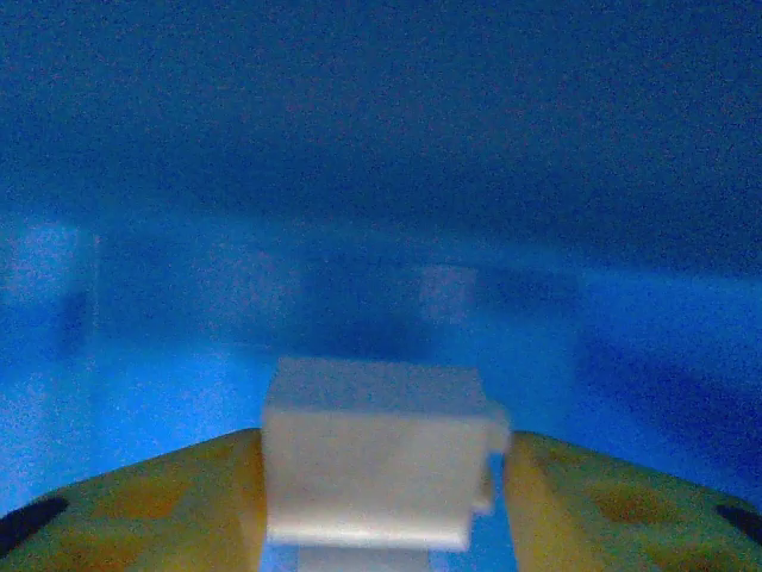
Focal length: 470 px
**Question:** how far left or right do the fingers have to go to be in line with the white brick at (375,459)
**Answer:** 0.002 m to the left

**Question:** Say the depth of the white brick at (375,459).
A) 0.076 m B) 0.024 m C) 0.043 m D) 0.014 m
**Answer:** A)

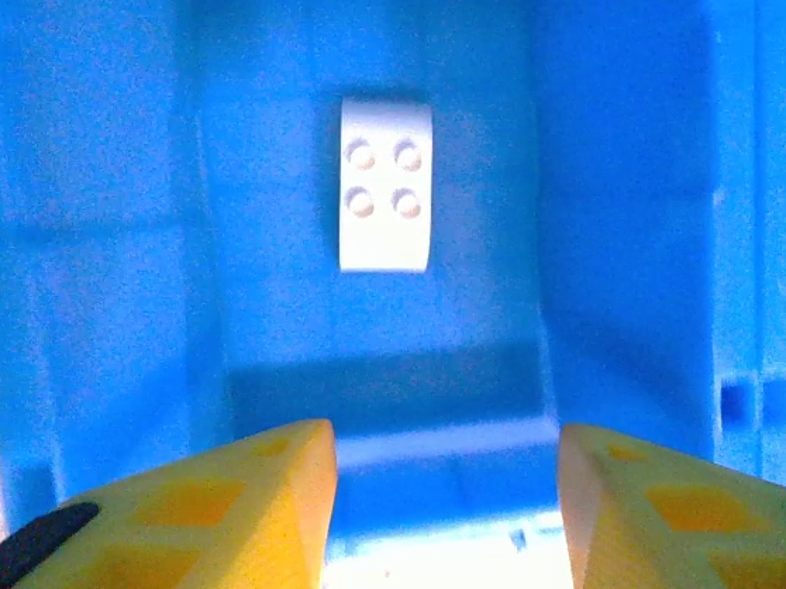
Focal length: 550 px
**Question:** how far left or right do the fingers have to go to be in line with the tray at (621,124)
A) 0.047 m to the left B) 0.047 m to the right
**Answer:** B)

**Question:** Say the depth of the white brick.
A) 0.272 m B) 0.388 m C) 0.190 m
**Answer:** C)

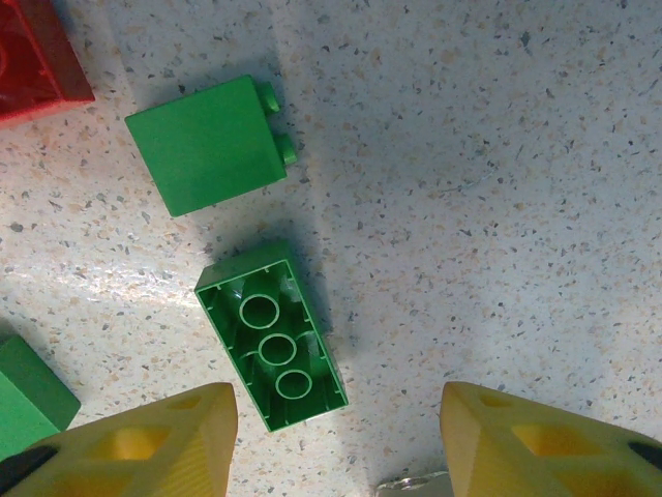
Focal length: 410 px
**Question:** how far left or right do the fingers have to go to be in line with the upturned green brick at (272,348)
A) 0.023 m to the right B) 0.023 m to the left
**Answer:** B)

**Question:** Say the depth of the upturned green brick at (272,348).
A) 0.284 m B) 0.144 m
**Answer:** B)

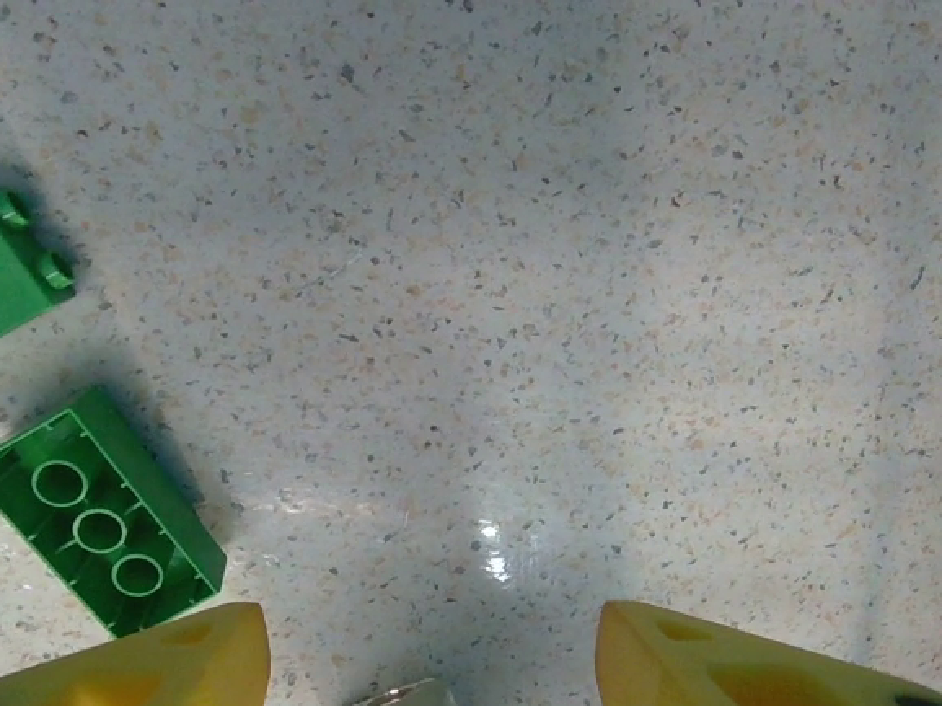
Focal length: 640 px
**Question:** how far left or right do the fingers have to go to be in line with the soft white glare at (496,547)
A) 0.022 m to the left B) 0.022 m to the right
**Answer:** B)

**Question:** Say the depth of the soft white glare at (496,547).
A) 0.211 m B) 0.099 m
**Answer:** A)

